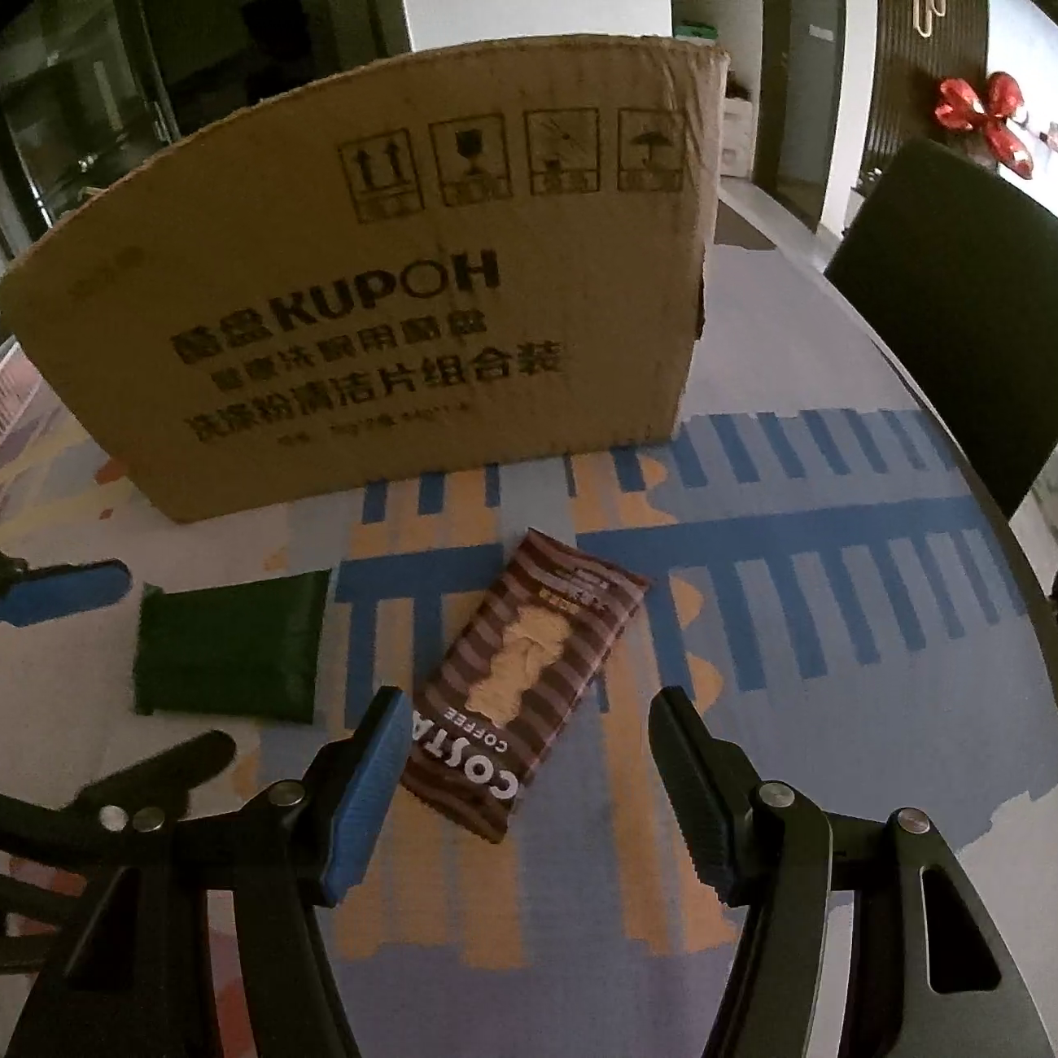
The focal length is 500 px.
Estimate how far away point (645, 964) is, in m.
0.102
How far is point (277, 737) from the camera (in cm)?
14.5
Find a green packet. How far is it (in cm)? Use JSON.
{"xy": [240, 648], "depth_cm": 15.0}
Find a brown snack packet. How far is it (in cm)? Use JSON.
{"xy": [512, 677], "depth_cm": 14.2}
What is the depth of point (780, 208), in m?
2.119
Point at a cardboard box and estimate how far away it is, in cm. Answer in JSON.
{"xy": [421, 262], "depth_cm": 11.2}
